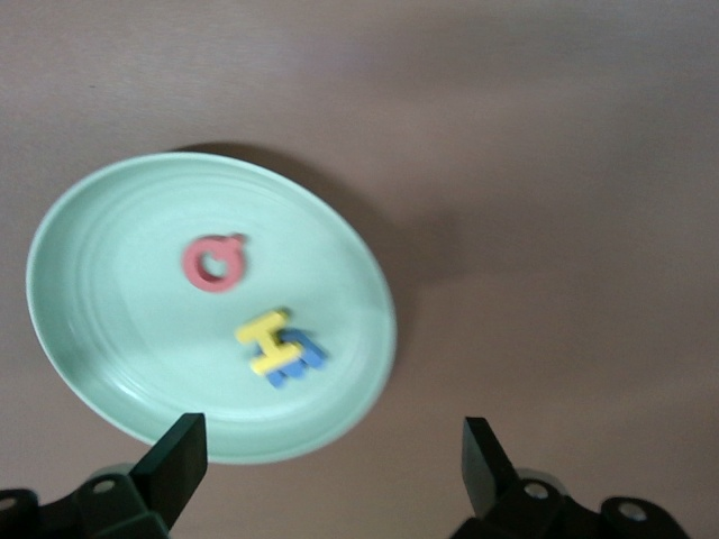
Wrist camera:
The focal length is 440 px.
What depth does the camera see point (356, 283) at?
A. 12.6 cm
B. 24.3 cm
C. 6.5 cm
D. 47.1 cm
B

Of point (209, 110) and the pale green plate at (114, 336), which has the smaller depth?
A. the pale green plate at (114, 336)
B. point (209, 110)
B

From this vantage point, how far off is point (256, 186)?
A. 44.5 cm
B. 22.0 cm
B

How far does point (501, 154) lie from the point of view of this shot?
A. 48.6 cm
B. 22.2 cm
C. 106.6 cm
B

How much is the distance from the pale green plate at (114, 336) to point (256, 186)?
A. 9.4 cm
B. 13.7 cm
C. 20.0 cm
B

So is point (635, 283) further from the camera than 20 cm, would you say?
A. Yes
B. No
A

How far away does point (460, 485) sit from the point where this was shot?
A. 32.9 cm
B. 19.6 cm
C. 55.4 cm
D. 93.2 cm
A

